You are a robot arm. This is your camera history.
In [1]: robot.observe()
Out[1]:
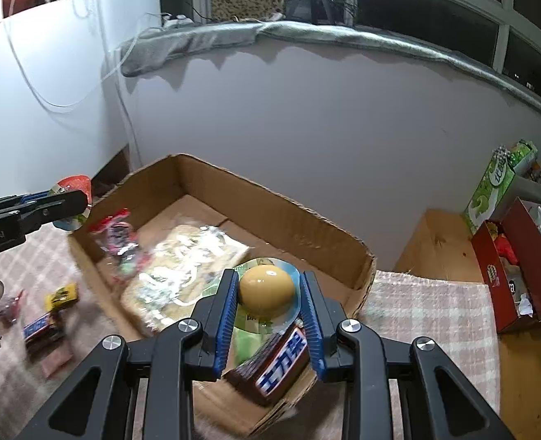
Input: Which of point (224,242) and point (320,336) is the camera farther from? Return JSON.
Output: {"value": "point (224,242)"}
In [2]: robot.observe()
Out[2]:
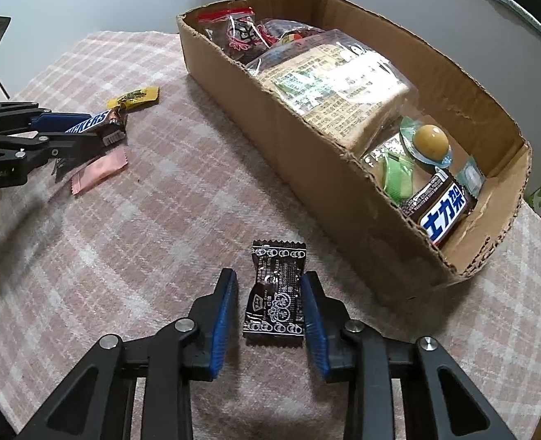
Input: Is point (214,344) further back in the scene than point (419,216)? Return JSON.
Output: {"value": false}
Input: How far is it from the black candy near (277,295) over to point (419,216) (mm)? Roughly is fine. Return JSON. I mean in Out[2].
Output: {"value_mm": 81}
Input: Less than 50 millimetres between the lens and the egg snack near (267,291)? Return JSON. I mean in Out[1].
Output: {"value": false}
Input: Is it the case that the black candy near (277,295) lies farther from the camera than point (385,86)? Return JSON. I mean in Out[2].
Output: {"value": false}
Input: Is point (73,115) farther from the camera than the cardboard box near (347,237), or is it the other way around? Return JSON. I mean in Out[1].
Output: {"value": "point (73,115)"}
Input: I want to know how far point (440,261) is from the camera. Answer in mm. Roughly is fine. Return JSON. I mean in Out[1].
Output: {"value_mm": 537}
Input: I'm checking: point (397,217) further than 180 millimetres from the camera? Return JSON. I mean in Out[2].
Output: {"value": false}
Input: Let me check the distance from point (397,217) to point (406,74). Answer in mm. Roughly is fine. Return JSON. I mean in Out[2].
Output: {"value_mm": 188}
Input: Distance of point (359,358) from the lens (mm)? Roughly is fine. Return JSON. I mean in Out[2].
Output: {"value_mm": 63}
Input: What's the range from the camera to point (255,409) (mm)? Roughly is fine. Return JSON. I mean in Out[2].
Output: {"value_mm": 97}
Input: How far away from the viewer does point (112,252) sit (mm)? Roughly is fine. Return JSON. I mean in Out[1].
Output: {"value_mm": 216}
